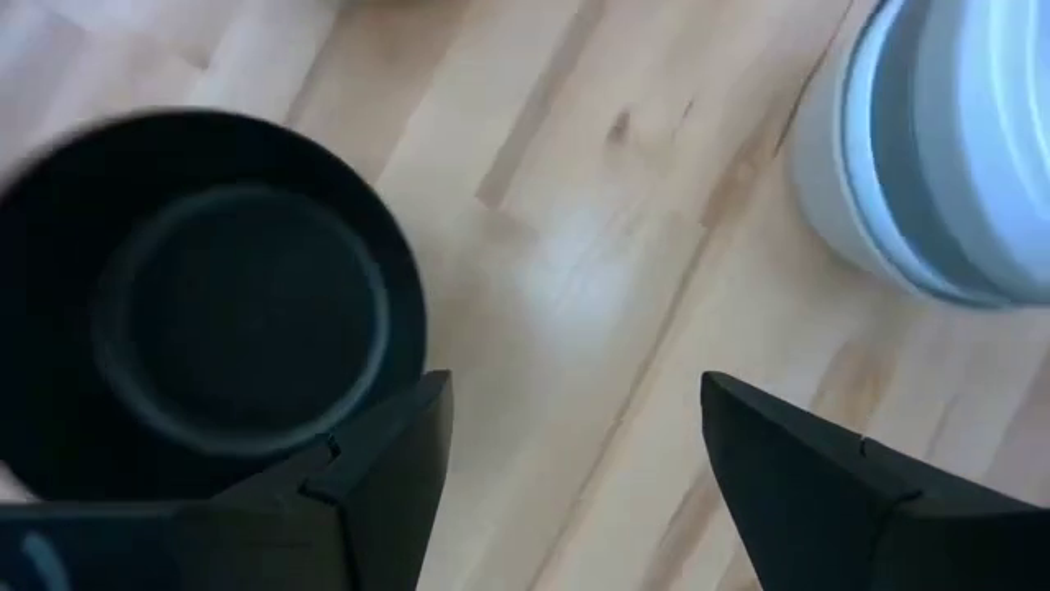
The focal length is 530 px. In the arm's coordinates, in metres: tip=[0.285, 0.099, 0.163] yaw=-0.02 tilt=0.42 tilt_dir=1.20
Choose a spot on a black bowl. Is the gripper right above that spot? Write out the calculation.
Black bowl: pixel (196, 312)
Spot straight below the gripper: (499, 352)
Gap right in the image ~ -0.149 m
Gap up in the image ~ 0.020 m
Image right, in the arm's axes = (cos(yaw), sin(yaw)) = (cos(-0.02), sin(-0.02)) = (1.000, -0.020)
Image up, in the arm's axes = (-sin(yaw), cos(yaw)) = (0.020, 1.000)
Move = gap right * image right + gap up * image up = -0.149 * (1.000, -0.020) + 0.020 * (0.020, 1.000) = (-0.149, 0.023) m
New position = tip + move = (0.285, 0.099) + (-0.149, 0.023) = (0.136, 0.122) m
Distance to move = sqrt((-0.149)**2 + 0.023**2) = 0.151 m
Lined up (within 0.02 m)? 0.151 >= 0.02, so no
